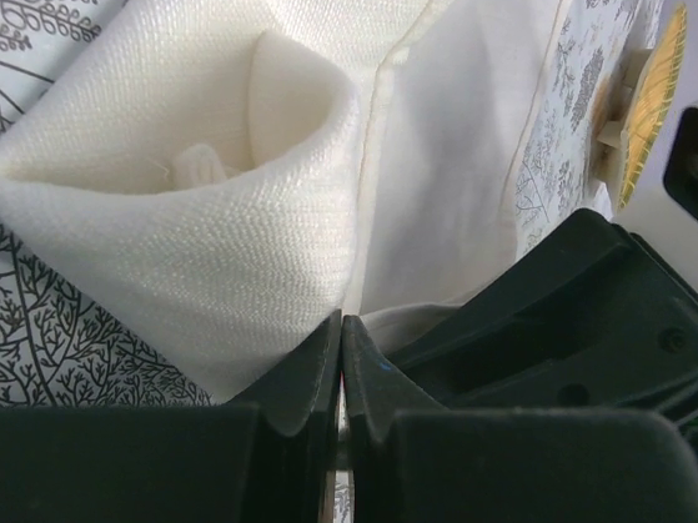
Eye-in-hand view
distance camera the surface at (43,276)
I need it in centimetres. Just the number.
8.4
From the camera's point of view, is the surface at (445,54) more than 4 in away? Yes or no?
yes
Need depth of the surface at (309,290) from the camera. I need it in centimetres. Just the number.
10.7
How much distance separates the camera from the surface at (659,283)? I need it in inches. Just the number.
6.0
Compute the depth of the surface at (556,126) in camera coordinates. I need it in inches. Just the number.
12.9
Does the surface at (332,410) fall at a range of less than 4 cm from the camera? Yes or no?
no
